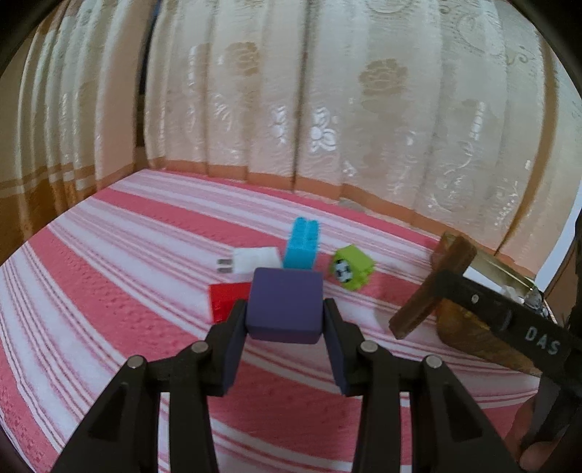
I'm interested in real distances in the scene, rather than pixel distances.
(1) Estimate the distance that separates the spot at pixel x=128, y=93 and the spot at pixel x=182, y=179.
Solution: 26.3 centimeters.
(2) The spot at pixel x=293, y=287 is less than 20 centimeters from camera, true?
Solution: Yes.
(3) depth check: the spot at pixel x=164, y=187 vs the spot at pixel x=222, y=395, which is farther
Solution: The spot at pixel x=164, y=187.
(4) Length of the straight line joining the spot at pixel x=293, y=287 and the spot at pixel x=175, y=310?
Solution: 12.4 centimeters.
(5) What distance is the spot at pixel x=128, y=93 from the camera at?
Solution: 31.0 centimeters.
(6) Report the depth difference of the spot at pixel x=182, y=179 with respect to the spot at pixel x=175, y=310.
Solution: 24.4 centimeters.
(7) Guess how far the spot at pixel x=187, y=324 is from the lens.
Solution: 17.0 centimeters.
